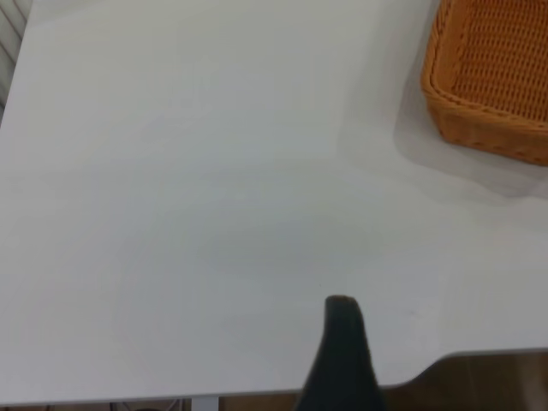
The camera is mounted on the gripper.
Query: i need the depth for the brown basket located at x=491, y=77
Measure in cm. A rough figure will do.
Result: approximately 56cm
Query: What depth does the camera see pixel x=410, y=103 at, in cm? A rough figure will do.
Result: approximately 58cm
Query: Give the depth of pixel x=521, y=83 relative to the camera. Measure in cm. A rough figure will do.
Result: approximately 55cm
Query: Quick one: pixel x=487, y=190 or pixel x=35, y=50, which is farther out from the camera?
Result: pixel x=35, y=50
